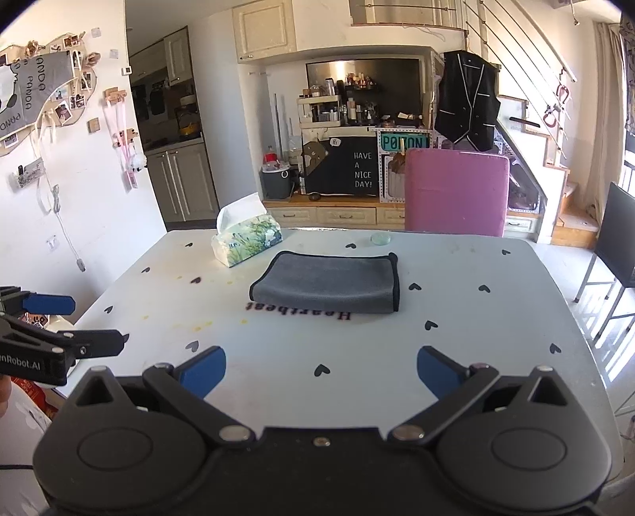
**Question:** What's the z-distance of the spot at (532, 189) from the camera? Tell me briefly.
**Answer:** It's 1.89 metres away.

**Question:** Q: distance between the spot at (165, 353) and the spot at (331, 187)? Tell me briefly.
**Answer:** It's about 2.12 metres.

**Question:** How much farther off is the spot at (218, 180) than the spot at (165, 353)? Tell me briefly.
**Answer:** Roughly 1.96 metres farther from the camera.

